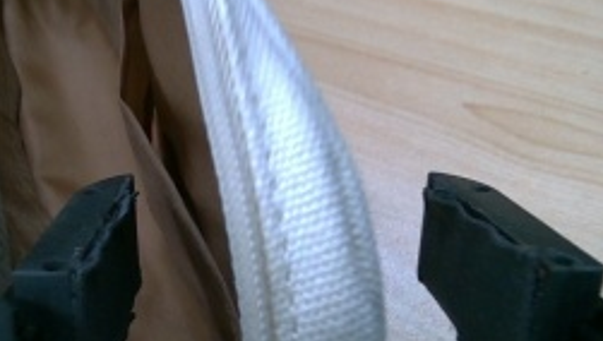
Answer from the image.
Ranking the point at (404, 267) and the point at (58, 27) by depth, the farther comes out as the point at (58, 27).
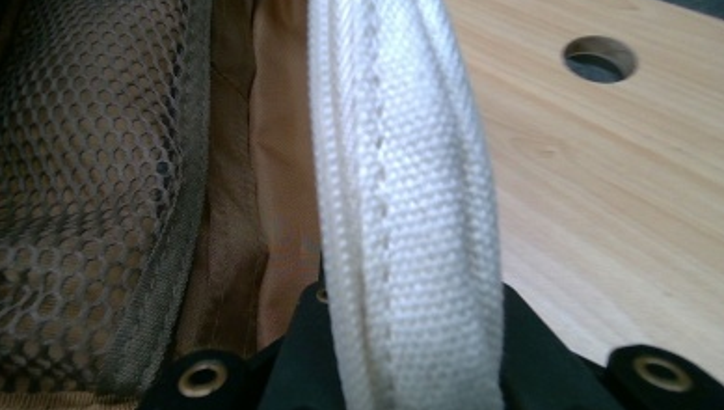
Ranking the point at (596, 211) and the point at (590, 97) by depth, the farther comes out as the point at (590, 97).
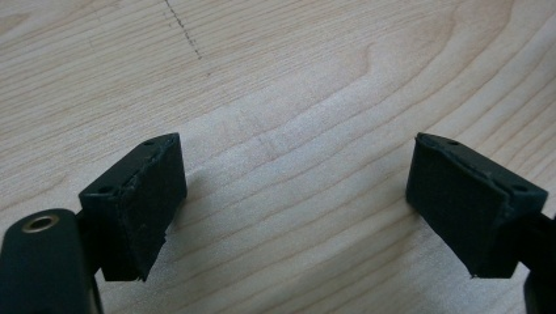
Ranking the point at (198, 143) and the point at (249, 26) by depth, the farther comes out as the point at (249, 26).
